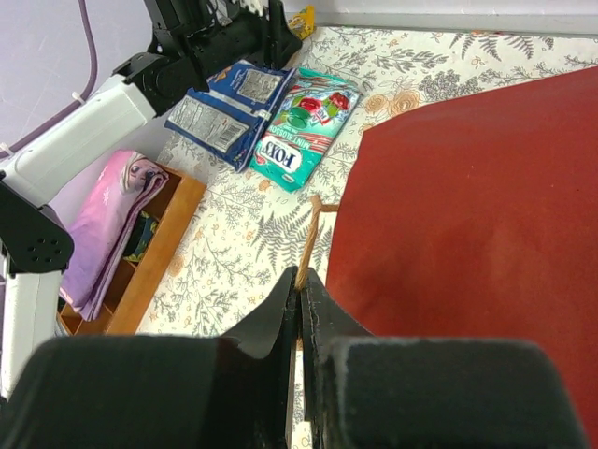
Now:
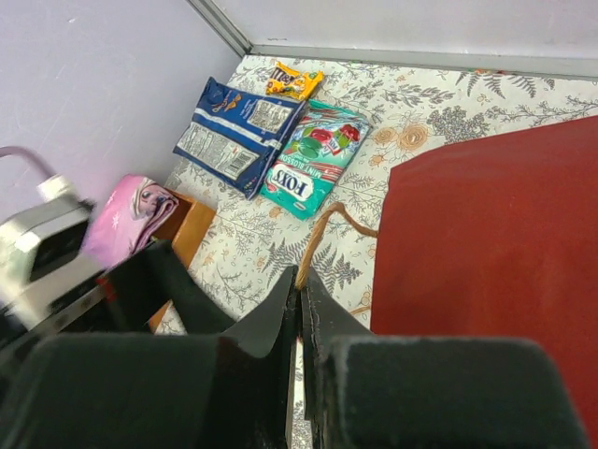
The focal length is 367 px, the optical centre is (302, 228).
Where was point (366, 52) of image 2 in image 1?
[359, 16]
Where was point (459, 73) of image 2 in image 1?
[454, 35]
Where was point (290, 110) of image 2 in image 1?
[279, 79]
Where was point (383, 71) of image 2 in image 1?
[375, 35]
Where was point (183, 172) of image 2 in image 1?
[175, 147]
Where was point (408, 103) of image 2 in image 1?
[400, 68]
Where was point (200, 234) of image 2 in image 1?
[191, 209]
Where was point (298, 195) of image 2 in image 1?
[286, 166]
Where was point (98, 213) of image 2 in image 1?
[89, 189]
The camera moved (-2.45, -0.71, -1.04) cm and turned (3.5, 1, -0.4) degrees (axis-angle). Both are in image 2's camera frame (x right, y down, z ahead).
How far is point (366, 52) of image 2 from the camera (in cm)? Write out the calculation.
Same point in image 1: (359, 16)
Lens distortion: small
Without the rotation = (359, 16) rotated by (-3.5, -1, 0.4) degrees = (352, 46)
Parallax in x = 352 − 366 = -14 px
Pixels from centre = 352 − 302 = 50 px
Depth = (focal length × move right − pixels from centre × move ahead) / parallax = (367 × (-2.45) − 50 × (-1.04)) / (-14) = (-899.15 − (-52)) / (-14) = -847.15 / (-14) = 60.5 cm
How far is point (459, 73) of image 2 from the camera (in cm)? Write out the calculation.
Same point in image 1: (454, 35)
Lens distortion: small
Without the rotation = (454, 35) rotated by (-3.5, -1, 0.4) degrees = (443, 65)
Parallax in x = 443 − 459 = -16 px
Pixels from centre = 443 − 302 = 141 px
Depth = (focal length × move right − pixels from centre × move ahead) / parallax = (367 × (-2.45) − 141 × (-1.04)) / (-16) = (-899.15 − (-146.64)) / (-16) = -752.51 / (-16) = 47.0 cm
